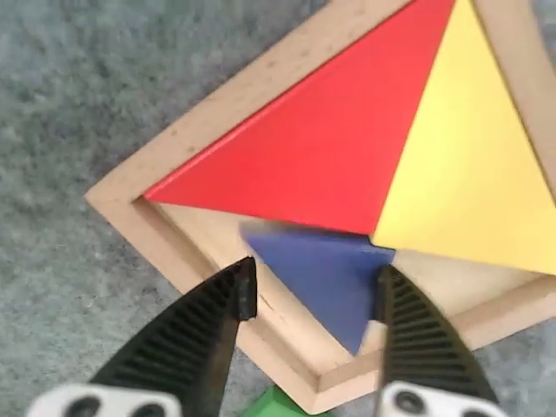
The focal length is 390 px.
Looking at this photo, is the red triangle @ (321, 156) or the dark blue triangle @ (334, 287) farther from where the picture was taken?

dark blue triangle

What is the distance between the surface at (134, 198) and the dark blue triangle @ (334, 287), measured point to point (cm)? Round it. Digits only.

7

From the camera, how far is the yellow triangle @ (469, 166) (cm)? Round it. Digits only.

11

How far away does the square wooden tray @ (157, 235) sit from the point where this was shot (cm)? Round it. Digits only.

12

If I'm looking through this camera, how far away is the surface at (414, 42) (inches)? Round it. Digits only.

4

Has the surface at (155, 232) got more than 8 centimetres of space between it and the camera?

Yes.

